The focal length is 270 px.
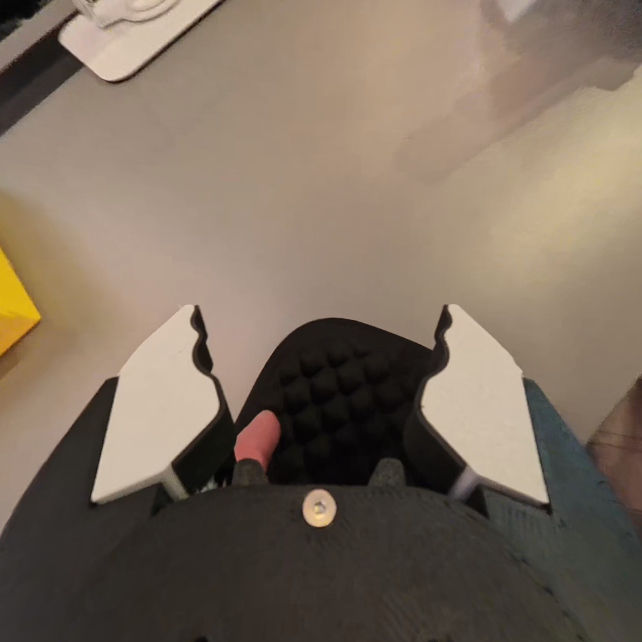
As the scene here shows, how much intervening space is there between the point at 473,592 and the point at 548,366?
149mm

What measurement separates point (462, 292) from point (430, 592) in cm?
15.8

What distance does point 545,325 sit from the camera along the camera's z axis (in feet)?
0.506

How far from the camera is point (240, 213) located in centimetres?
21.6

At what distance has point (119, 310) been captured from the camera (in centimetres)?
21.0

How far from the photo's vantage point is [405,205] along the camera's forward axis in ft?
0.630

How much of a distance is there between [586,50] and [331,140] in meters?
0.199

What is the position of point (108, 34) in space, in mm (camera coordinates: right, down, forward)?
(-249, -336, 316)

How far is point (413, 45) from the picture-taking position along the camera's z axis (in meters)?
0.234

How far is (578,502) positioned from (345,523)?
0.047m

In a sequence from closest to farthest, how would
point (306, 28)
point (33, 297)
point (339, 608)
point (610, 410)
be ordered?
point (339, 608) < point (610, 410) < point (33, 297) < point (306, 28)

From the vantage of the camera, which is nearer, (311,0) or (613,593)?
(613,593)

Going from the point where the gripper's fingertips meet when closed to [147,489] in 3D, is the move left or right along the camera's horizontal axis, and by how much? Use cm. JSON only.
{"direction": "left", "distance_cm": 3.6}

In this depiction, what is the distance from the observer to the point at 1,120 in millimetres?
313

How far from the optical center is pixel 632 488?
0.449 feet

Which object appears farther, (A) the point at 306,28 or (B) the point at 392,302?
(A) the point at 306,28

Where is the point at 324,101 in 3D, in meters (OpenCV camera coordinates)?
(0.003, -0.191, 0.234)

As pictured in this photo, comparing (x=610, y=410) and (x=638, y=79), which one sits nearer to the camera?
(x=610, y=410)

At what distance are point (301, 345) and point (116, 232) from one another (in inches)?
7.97

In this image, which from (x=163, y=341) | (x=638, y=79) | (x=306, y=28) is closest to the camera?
(x=163, y=341)

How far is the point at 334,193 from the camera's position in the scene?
0.205 metres

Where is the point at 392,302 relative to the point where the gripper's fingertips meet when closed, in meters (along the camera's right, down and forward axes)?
(0.046, -0.001, 0.031)

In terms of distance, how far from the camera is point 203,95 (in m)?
0.264

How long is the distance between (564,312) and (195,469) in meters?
0.196

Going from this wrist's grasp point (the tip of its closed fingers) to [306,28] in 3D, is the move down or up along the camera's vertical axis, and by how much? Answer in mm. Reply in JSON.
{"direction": "up", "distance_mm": 276}

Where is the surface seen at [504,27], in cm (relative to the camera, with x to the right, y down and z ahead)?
(15.1, -24.1, 22.2)

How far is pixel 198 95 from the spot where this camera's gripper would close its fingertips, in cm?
27.2
